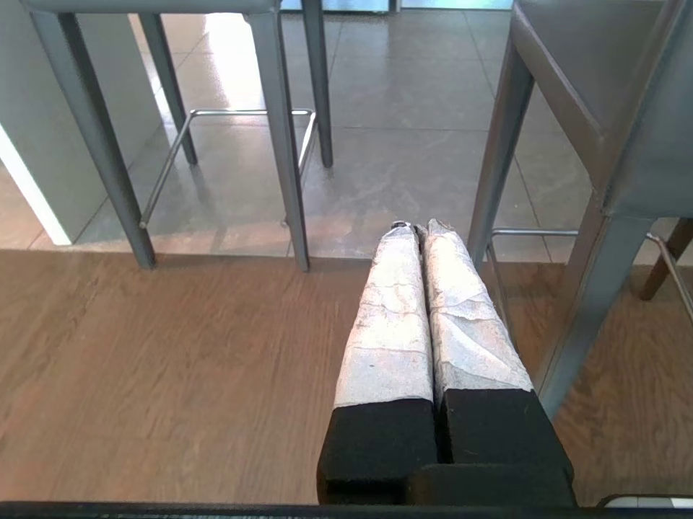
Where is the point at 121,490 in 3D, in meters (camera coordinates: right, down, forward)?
(-0.347, 0.358, 0.736)

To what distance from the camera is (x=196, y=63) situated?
191.9cm

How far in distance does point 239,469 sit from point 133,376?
28.1 centimetres

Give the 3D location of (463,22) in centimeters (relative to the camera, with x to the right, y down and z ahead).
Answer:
(56.1, -113.6, 220.1)

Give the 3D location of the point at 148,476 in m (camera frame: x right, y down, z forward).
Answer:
(-0.312, 0.343, 0.750)

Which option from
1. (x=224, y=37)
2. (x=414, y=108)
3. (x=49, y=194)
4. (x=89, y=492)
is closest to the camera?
(x=89, y=492)

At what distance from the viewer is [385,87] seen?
1.731 metres

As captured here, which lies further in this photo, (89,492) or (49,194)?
(49,194)

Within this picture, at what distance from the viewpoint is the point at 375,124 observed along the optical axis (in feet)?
5.020

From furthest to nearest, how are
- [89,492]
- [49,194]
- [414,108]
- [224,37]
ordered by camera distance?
1. [224,37]
2. [414,108]
3. [49,194]
4. [89,492]

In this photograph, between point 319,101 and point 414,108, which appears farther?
point 414,108

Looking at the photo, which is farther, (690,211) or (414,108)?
(414,108)

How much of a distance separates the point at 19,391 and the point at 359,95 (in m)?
1.329

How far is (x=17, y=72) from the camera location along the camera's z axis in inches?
37.84

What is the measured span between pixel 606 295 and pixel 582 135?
140mm

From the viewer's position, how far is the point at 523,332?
91.6 centimetres

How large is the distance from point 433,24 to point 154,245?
5.733ft

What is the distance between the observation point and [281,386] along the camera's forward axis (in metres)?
0.856

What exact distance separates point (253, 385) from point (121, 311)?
0.348 meters

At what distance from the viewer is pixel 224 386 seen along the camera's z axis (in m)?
0.861

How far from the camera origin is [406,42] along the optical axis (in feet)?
6.703

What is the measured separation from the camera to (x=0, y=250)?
1.137 meters

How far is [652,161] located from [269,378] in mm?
723
